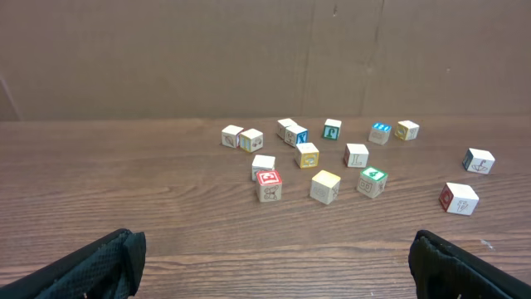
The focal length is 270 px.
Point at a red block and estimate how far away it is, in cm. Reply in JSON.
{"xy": [269, 186], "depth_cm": 35.8}
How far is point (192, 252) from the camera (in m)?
0.294
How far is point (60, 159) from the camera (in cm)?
44.4
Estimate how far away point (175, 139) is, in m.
0.519
